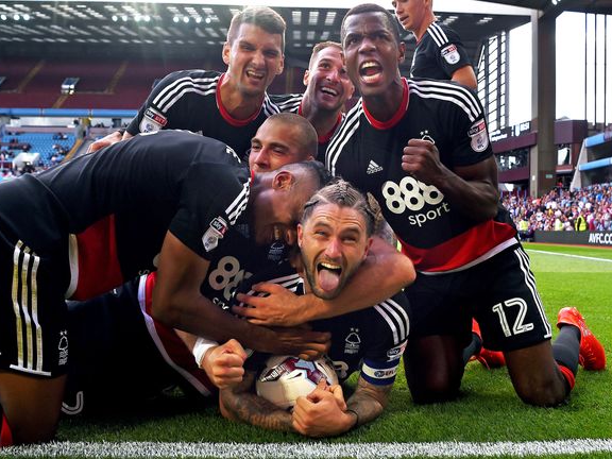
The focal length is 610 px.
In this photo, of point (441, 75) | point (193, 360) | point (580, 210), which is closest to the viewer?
point (193, 360)

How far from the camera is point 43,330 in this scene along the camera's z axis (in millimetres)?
2465

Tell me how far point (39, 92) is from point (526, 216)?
40.6 meters

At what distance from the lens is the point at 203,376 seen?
3.03m

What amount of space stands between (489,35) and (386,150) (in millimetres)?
40393

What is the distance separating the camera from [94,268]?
2629mm

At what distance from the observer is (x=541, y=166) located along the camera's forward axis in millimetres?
39066

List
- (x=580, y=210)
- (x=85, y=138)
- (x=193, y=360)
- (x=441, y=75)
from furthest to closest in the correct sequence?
(x=85, y=138) > (x=580, y=210) > (x=441, y=75) > (x=193, y=360)

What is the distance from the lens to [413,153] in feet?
9.70

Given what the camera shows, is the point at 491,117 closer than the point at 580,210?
No

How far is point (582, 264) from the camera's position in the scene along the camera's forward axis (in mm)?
13637

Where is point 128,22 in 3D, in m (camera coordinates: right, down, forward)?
(-12.27, -14.26, 42.05)

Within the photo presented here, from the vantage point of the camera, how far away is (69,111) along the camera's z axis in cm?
5044

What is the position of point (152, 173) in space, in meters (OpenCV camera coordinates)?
(-0.63, -0.23, 2.51)

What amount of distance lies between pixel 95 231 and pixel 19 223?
0.29 metres

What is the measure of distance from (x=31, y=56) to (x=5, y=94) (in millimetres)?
3999

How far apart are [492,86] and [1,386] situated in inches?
2131

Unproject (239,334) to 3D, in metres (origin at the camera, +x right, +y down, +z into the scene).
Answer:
(-0.29, 0.45, 2.64)

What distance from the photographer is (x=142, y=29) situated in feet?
141

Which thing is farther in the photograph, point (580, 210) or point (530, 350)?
point (580, 210)

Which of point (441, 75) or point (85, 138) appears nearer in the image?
point (441, 75)

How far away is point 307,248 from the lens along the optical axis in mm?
2594

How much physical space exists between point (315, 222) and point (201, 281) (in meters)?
0.53
